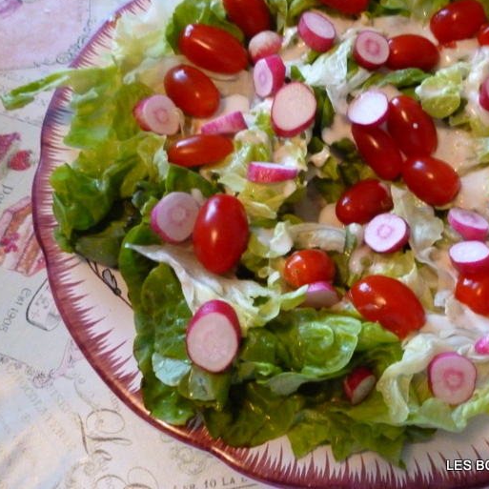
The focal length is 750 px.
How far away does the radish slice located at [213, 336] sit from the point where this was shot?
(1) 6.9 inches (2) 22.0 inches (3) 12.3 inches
3
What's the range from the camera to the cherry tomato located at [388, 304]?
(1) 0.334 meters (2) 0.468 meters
1
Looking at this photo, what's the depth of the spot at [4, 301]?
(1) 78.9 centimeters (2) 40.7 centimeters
2
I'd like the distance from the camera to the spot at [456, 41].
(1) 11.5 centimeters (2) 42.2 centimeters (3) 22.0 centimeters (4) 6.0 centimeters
2
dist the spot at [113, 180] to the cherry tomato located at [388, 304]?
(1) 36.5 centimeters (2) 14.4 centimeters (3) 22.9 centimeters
2
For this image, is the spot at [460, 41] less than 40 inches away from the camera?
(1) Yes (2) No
1
